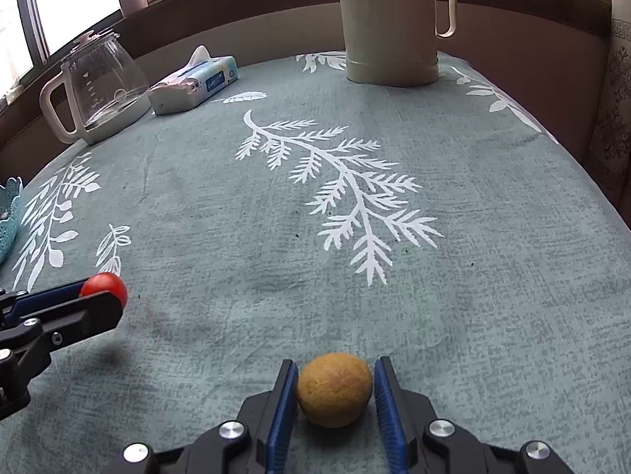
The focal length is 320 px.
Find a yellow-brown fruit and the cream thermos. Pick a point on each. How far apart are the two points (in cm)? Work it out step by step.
Yellow-brown fruit: at (335, 389), depth: about 10.3 cm
Cream thermos: at (389, 18), depth: about 27.3 cm
Difference across the image: about 34.6 cm
Depth difference = 27.3 - 10.3 = 17.0 cm
Distance = sqrt(difference across the image^2 + depth difference^2) = sqrt(34.6^2 + 17.0^2) = 38.6 cm
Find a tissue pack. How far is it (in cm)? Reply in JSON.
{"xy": [197, 81], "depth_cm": 36.8}
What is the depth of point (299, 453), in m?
0.106
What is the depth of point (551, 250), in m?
0.146
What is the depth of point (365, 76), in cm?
34.0
